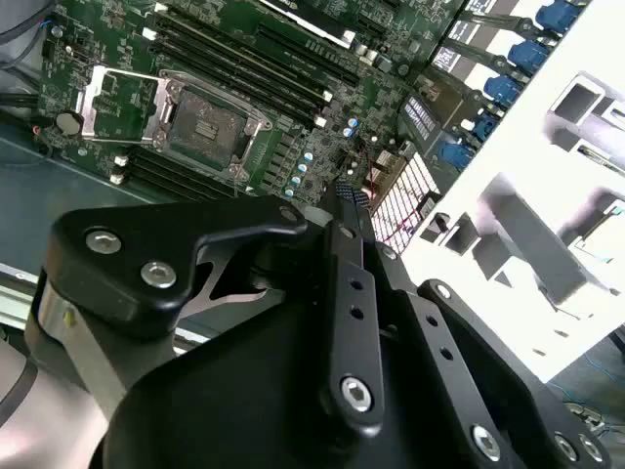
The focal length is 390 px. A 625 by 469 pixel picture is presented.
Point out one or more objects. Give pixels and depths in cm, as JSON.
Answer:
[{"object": "socket", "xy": [206, 121], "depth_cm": 34.1}]

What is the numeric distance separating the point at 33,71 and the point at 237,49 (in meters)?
0.189

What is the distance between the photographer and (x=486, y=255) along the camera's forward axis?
410 mm

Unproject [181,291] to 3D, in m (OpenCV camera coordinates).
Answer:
(-0.024, 0.011, 0.072)

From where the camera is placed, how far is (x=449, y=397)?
0.071 meters

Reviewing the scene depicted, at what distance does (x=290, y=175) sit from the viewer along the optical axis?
0.367m

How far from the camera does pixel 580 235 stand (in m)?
0.395

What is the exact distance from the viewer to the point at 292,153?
1.167 feet

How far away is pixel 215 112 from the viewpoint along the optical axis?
33.7 centimetres

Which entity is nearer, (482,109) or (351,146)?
(482,109)

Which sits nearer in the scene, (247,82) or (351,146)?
(247,82)

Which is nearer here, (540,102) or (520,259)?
(540,102)

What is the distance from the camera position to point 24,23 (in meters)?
0.274

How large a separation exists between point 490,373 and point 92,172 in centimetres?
39.2

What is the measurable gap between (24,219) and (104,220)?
0.272m

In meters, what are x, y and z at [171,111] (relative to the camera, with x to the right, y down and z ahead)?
(-0.121, -0.105, 0.335)

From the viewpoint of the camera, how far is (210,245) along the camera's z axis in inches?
3.55
